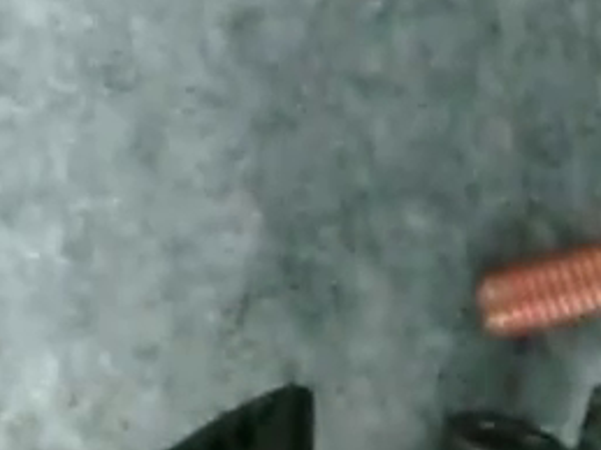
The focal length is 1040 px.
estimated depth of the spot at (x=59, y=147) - 13.3 cm
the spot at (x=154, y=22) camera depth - 12.7 cm
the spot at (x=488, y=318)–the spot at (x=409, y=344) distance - 1.2 cm
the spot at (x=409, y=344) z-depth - 13.9 cm
